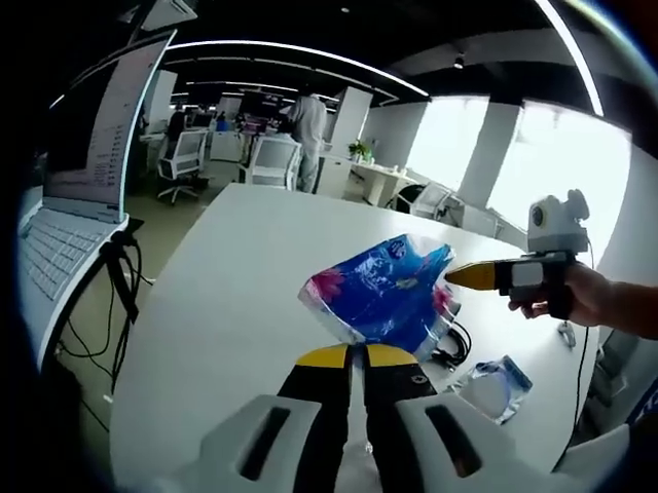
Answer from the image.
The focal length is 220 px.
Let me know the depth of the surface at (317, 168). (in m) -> 2.62 metres
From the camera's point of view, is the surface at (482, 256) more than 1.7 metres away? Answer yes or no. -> no
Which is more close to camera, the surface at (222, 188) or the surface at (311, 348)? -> the surface at (311, 348)
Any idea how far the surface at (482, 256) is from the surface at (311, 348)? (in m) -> 0.97 metres
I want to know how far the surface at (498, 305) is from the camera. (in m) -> 0.55 metres
